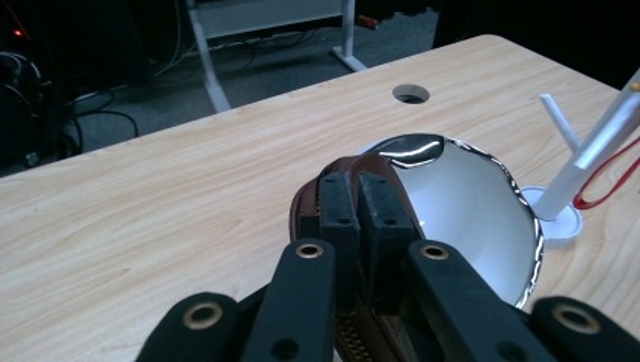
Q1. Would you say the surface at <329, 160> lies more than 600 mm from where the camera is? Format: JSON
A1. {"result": false}

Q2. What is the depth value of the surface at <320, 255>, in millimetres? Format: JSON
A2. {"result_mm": 69}

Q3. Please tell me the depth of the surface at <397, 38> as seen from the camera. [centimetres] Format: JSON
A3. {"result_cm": 213}

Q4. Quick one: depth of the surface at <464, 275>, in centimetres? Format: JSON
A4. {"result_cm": 6}

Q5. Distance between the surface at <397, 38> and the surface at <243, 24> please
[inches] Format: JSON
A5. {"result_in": 42}

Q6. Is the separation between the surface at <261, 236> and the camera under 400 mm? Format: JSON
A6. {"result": true}

